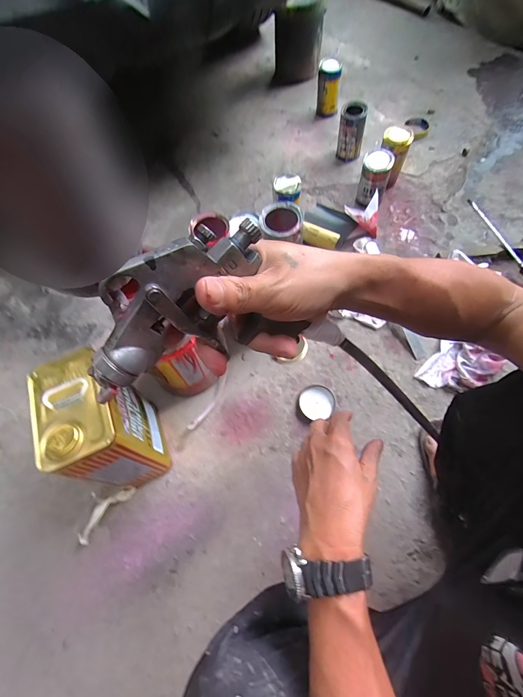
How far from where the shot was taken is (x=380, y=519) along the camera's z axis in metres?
0.605

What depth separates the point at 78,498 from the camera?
0.627 metres

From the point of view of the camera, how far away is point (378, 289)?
269 mm

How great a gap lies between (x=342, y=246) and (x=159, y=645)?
926 millimetres

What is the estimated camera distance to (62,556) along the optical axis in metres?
0.590

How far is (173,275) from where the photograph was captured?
19.0 cm

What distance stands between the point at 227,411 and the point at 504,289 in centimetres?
52.0

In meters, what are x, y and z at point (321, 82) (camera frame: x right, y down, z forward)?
(0.173, -0.768, 0.922)

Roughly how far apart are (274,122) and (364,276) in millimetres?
1034

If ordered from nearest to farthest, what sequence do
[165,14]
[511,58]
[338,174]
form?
[165,14], [338,174], [511,58]

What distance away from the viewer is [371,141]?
970mm

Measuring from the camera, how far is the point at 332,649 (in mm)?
242

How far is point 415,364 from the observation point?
70.2cm

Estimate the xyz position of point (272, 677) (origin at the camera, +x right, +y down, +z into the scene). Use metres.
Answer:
(0.009, 0.267, 0.260)

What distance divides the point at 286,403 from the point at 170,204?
671mm

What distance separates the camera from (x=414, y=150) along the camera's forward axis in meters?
0.937

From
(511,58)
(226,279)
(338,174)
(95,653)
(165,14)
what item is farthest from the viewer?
(511,58)

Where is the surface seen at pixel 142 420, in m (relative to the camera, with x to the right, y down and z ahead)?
(-0.209, 0.126, 0.560)

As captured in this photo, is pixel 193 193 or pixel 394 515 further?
pixel 193 193

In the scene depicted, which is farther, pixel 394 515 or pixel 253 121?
pixel 253 121

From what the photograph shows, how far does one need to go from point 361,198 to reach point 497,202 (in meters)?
0.355

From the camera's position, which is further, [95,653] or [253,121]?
[253,121]

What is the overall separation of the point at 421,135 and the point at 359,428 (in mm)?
905
